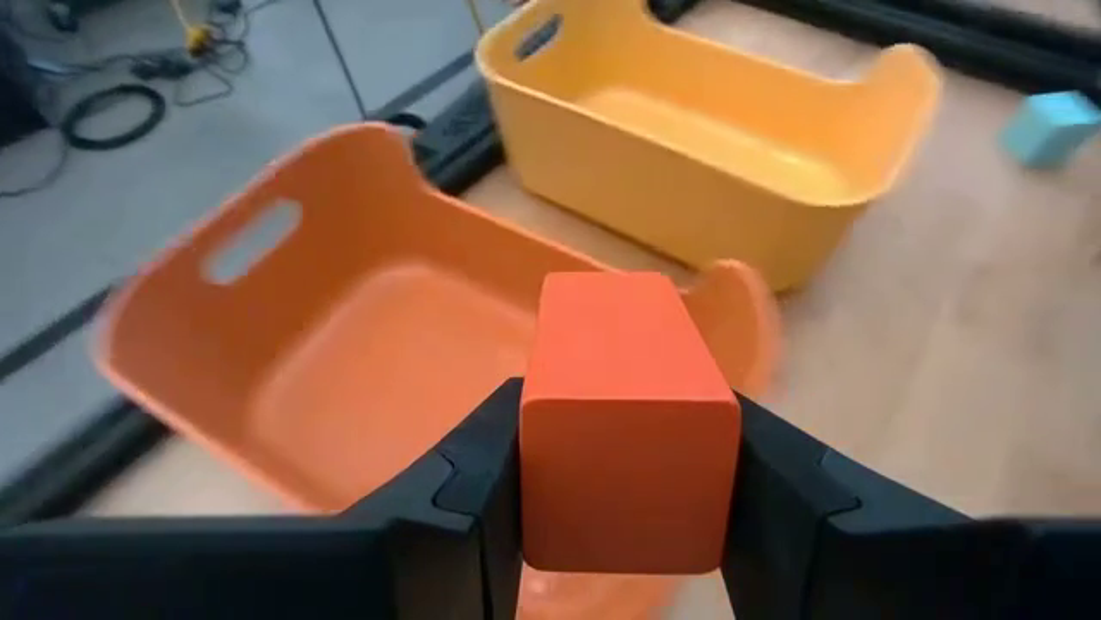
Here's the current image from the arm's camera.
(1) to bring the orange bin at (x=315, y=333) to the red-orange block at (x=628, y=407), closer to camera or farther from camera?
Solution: closer
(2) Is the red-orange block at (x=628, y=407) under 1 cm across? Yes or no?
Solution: no
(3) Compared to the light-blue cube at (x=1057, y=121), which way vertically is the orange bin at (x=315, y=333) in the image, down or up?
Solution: down
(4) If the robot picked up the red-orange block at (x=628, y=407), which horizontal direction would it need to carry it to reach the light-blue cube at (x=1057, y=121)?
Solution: right
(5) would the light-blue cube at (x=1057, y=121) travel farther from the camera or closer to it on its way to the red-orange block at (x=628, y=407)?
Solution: closer
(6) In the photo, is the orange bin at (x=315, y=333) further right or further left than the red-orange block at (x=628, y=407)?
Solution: left
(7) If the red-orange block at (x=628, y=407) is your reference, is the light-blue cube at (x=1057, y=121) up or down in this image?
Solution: up
